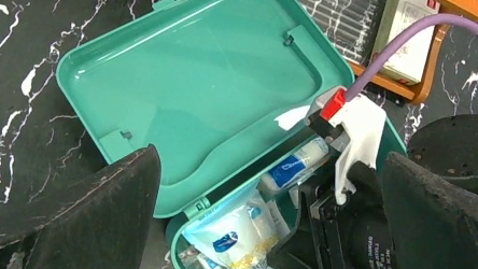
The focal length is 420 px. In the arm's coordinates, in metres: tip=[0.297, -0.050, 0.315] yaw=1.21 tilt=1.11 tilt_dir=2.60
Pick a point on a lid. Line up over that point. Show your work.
Lid: at (193, 80)
Spot straight below the gripper: (188, 178)
Gap right in the picture ≈ 0.005 m
Gap up in the picture ≈ 0.087 m
Picture right, in the arm's axes = (cos(yaw), sin(yaw)) = (cos(1.21), sin(1.21)) = (0.353, 0.936)
Picture up, in the arm's axes = (-sin(yaw), cos(yaw)) = (-0.936, 0.353)
Move = gap right × picture right + gap up × picture up = 0.005 × (0.353, 0.936) + 0.087 × (-0.936, 0.353) = (-0.080, 0.035) m
Target = tip + move = (0.297, -0.050) + (-0.080, 0.035) = (0.217, -0.015) m
Length of the move = √((-0.080)² + 0.035²) = 0.087 m
Lined up before moving (within 0.02 m)? 0.087 ≥ 0.02, so no
